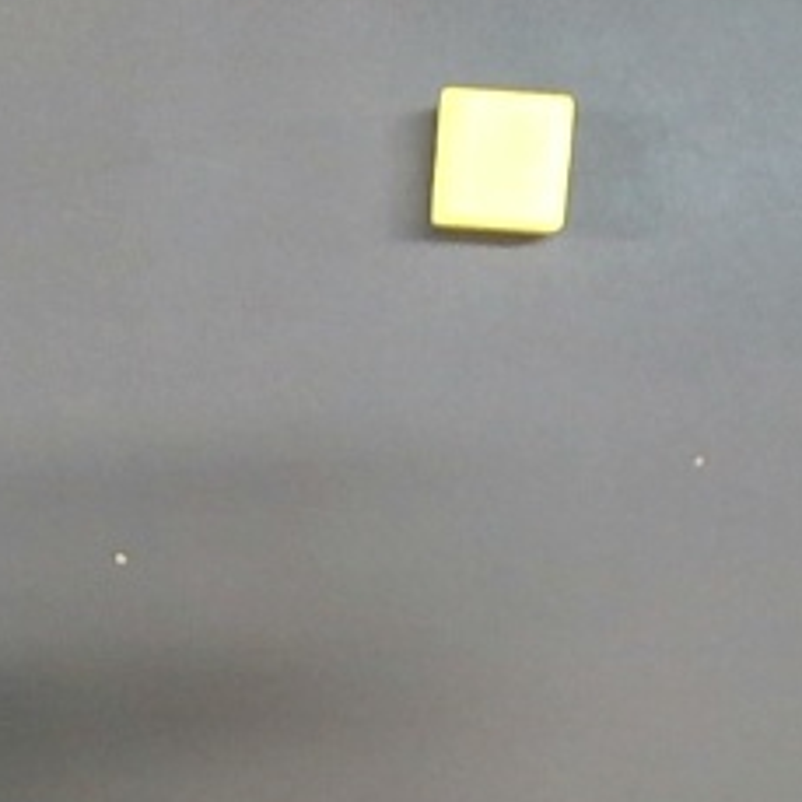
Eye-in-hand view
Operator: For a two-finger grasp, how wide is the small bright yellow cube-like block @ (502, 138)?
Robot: Something like 4.9 cm.
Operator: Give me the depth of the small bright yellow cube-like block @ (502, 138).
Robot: It's 49.7 cm away.
